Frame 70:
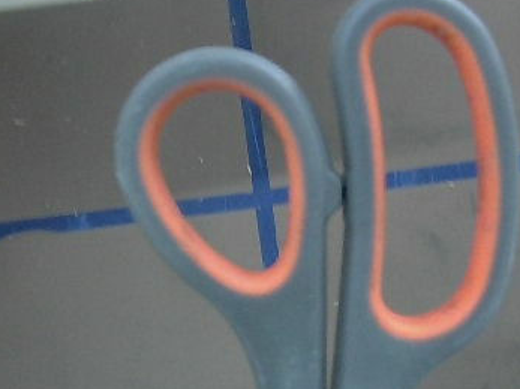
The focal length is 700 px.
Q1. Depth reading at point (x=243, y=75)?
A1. 5.3 inches.

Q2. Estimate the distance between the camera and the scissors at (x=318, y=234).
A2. 5.4 inches.

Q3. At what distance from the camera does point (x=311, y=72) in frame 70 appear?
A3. 15.5 inches.

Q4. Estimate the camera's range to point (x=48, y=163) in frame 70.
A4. 15.7 inches.

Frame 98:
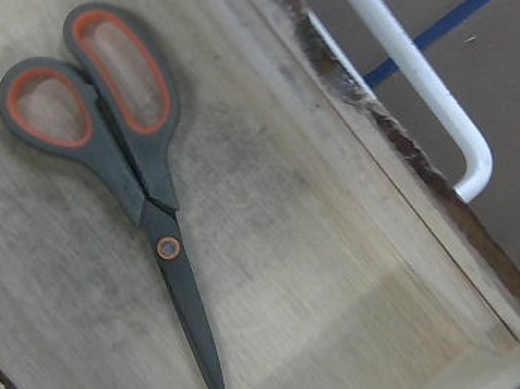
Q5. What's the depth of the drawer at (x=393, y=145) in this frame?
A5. 10.9 inches.

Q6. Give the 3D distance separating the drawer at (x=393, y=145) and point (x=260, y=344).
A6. 4.7 inches.

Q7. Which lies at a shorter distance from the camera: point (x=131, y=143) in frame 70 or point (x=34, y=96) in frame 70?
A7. Point (x=131, y=143) in frame 70.

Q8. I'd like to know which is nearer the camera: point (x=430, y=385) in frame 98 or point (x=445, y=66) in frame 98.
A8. Point (x=430, y=385) in frame 98.

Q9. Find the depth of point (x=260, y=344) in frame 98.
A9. 13.1 inches.

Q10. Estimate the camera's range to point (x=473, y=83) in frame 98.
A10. 17.9 inches.

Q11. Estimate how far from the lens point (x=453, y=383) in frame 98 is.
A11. 12.4 inches.

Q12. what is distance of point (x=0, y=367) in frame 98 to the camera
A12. 12.8 inches.

